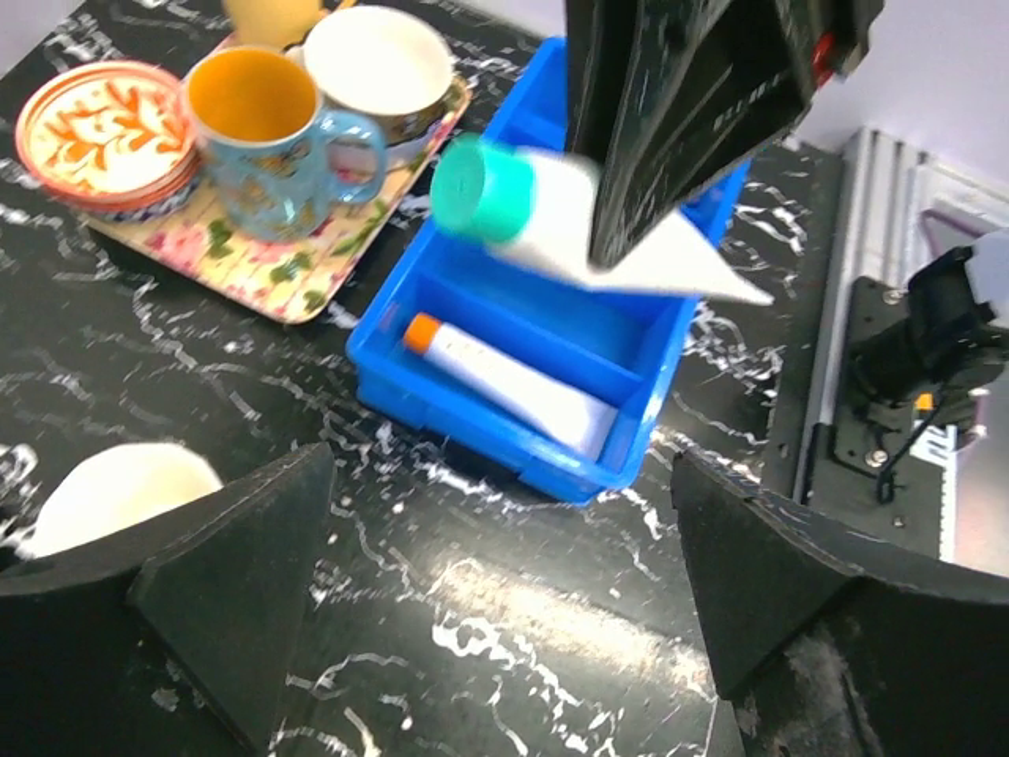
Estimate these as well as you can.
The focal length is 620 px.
How far from the mug at (264, 125) is the tray at (610, 346) in mm? About 320 mm
Width of the mug at (264, 125) please. Use mm. About 96 mm
